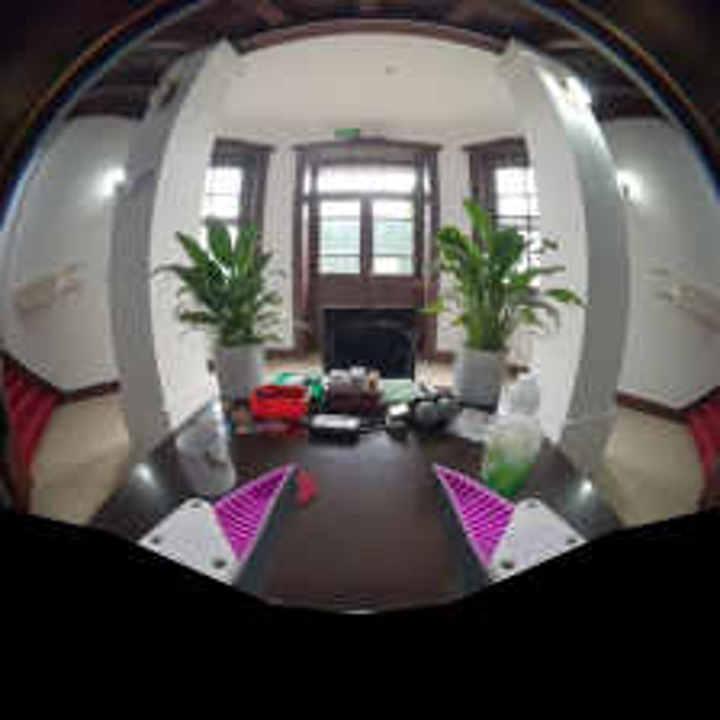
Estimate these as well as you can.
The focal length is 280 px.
Query: Can you measure the dark table at (355, 499) to the surface at (287, 184)? A rough figure will do.
Result: 371 cm
Query: Estimate how far from the lens the dark table at (355, 499) is. A rough figure will do.
Result: 41 cm
Query: Camera distance of the surface at (226, 493)? A rough figure will do.
Result: 39 cm
Query: Camera-to-surface at (287, 184) range? A rough figure will do.
Result: 302 cm
Query: What's nearer the camera in this picture, the surface at (458, 586) or the surface at (194, 152)?
Result: the surface at (458, 586)
